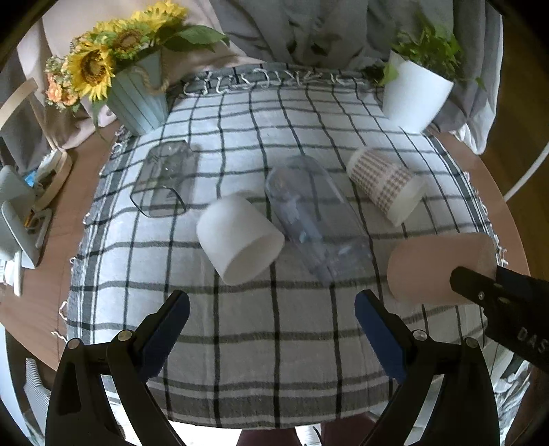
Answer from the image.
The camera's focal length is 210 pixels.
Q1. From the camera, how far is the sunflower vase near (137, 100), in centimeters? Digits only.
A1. 26.6

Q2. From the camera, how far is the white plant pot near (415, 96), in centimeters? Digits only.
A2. 26.1

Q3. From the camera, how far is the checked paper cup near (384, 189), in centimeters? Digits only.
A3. 20.8

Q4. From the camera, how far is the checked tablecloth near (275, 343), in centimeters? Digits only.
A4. 18.4

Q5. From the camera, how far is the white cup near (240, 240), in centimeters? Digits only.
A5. 16.2

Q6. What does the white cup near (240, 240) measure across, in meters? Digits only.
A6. 0.062

